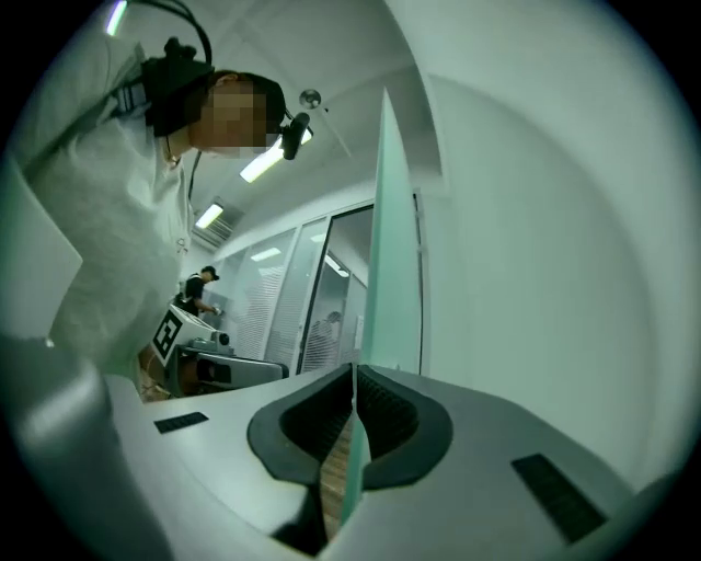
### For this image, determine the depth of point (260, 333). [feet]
4.7

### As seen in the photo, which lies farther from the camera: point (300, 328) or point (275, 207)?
point (275, 207)

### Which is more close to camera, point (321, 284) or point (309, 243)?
point (321, 284)

